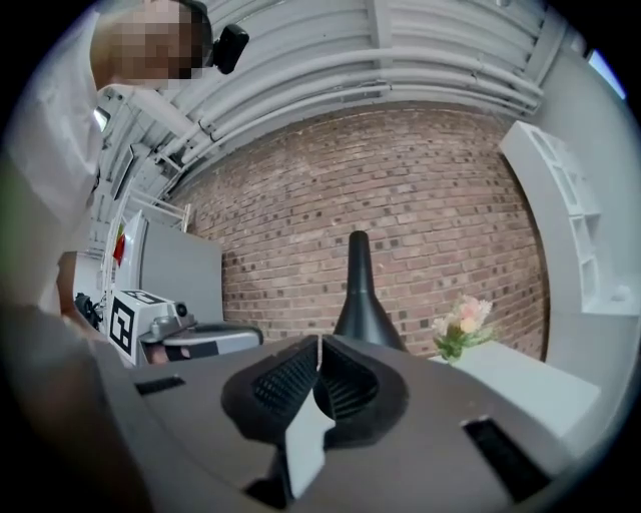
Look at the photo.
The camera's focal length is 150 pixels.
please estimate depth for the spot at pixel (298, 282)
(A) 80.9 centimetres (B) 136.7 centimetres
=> A
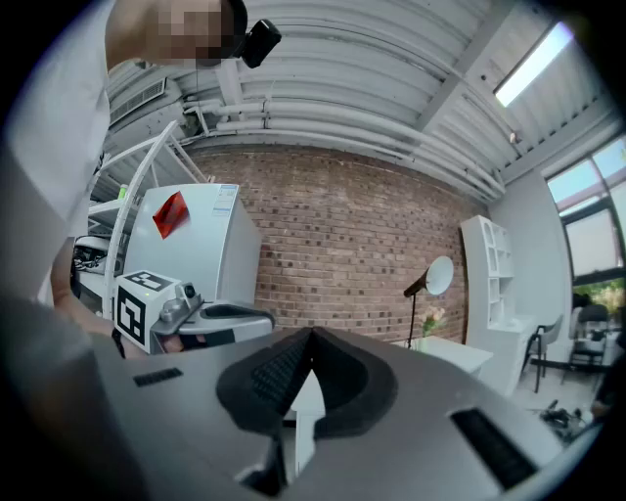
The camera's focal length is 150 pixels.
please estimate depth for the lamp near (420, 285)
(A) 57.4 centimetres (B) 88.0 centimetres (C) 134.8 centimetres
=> A
